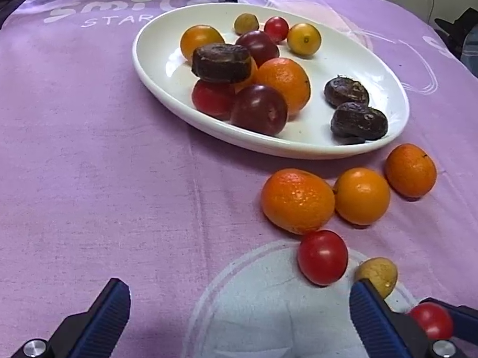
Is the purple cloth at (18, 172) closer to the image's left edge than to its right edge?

yes

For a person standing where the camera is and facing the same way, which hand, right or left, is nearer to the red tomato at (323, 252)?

right

